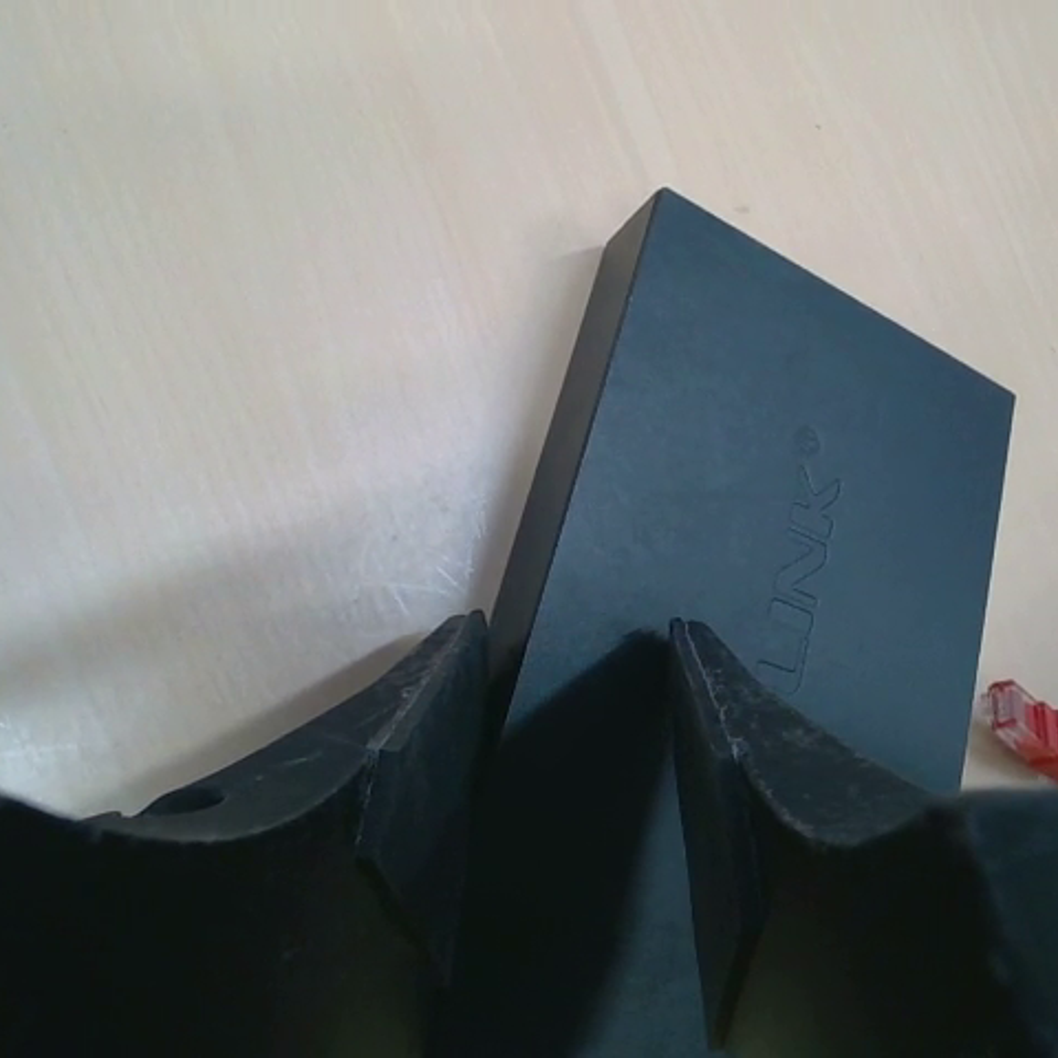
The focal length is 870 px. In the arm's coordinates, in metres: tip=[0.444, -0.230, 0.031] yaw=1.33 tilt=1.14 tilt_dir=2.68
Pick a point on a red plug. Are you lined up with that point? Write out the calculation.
Red plug: at (1034, 728)
Going straight down, the gripper lands at: (578, 635)
Gap right in the image ≈ 0.119 m
Gap up in the image ≈ -0.017 m
Image right, in the arm's axes = (cos(yaw), sin(yaw)) = (cos(1.33), sin(1.33)) = (0.238, 0.971)
Image up, in the arm's axes = (-sin(yaw), cos(yaw)) = (-0.971, 0.238)
Move = gap right * image right + gap up * image up = 0.119 * (0.238, 0.971) + (-0.017) * (-0.971, 0.238) = (0.045, 0.112) m
Target = tip + move = (0.444, -0.230) + (0.045, 0.112) = (0.489, -0.118) m
Length of the move = sqrt(0.045^2 + 0.112^2) = 0.121 m
Lined up (within 0.02 m)? 0.121 >= 0.02, so no
